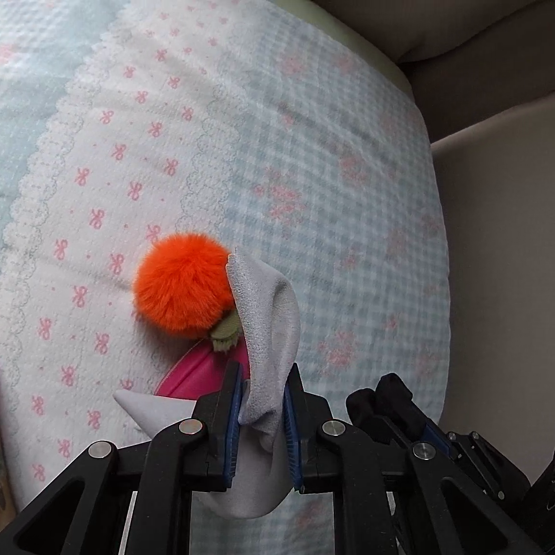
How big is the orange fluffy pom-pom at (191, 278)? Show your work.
Real size ≈ 6.5 cm
Endpoints: (159, 326), (216, 242)
Apparent size = √((216 - 159)² + (326 - 242)²) = 102 px
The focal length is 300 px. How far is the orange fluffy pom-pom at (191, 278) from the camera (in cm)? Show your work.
Distance from the camera = focal length × real size / apparent size = 300 × 6.5 / 102 = 19.1 cm
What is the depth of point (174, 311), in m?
0.176
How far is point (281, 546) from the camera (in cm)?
24.0
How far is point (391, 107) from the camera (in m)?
0.383
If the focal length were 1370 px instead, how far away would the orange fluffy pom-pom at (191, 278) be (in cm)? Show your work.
Distance from the camera = focal length × real size / apparent size = 1370 × 6.5 / 102 = 87.3 cm
